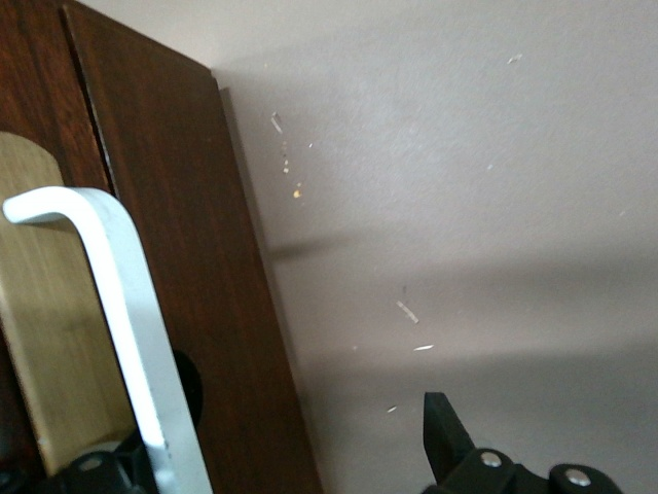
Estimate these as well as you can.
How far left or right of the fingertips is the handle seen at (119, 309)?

left 5.1 centimeters

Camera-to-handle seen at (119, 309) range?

11.4 centimeters

